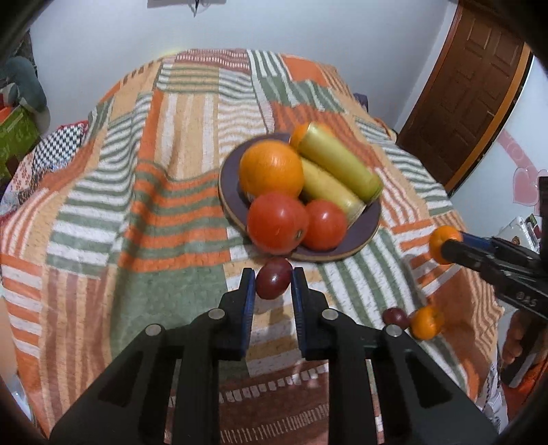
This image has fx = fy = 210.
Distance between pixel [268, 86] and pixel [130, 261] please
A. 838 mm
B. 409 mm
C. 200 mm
B.
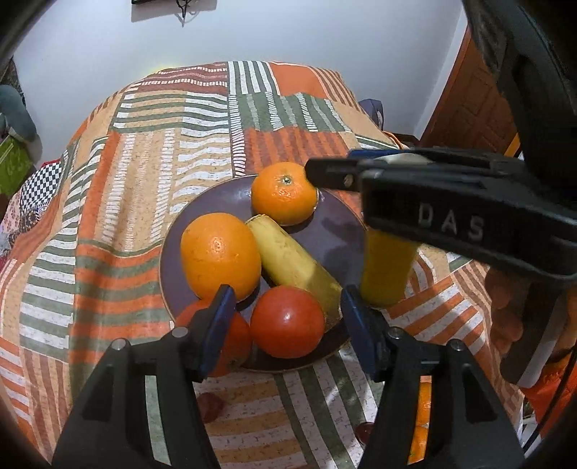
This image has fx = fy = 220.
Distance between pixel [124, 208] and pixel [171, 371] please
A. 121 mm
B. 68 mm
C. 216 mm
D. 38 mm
C.
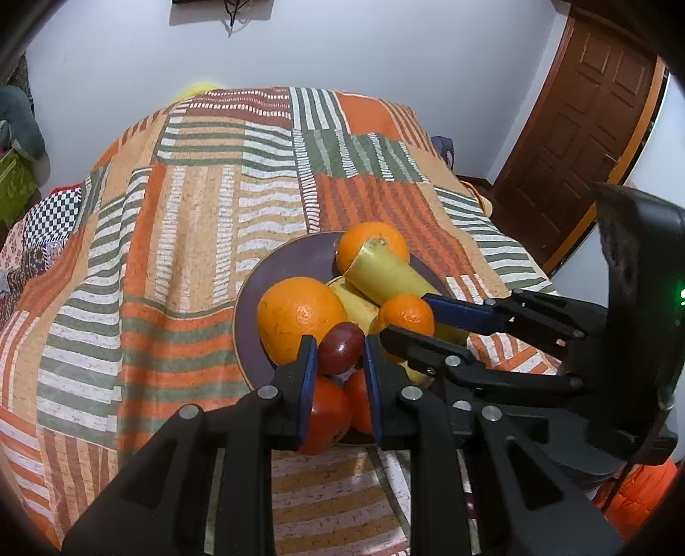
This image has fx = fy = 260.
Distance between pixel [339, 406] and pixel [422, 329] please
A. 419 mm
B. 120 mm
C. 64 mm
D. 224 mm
C.
